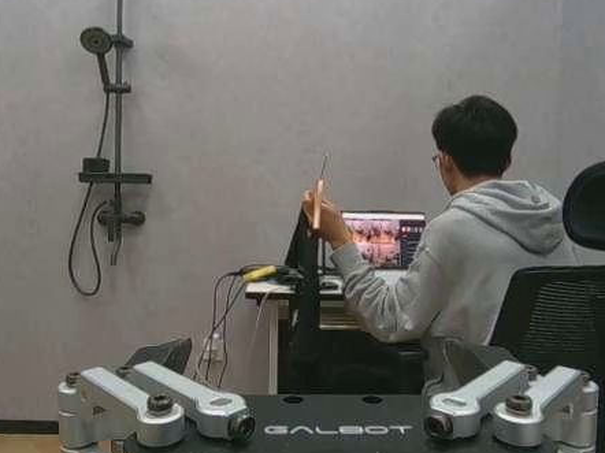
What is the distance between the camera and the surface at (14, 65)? The surface at (14, 65) sits about 216.8 centimeters away.
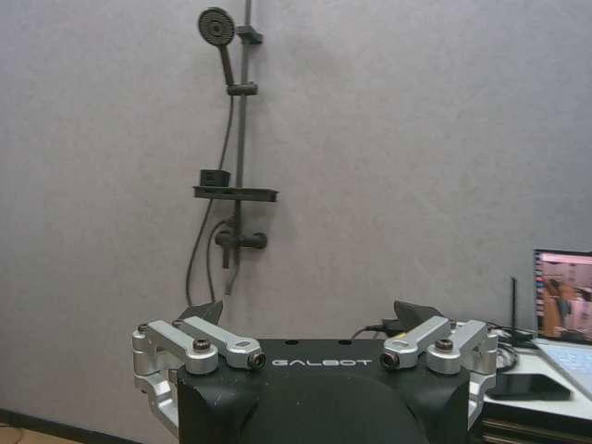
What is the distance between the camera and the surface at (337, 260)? The surface at (337, 260) sits about 123.9 centimeters away.
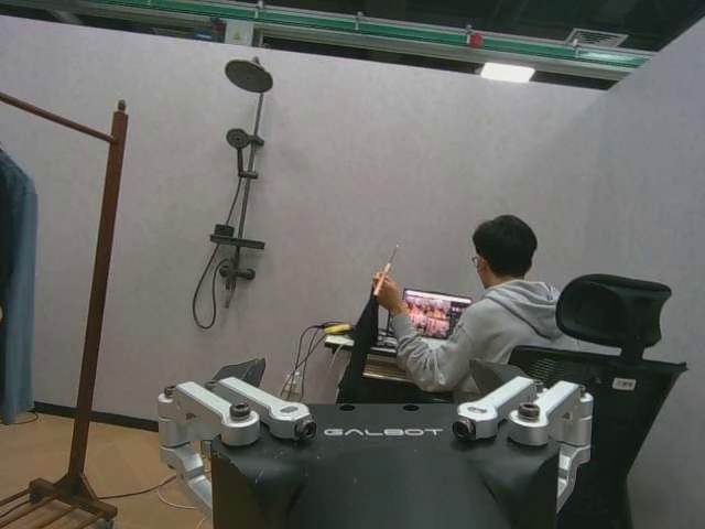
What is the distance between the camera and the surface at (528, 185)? The surface at (528, 185) sits about 224.1 centimeters away.
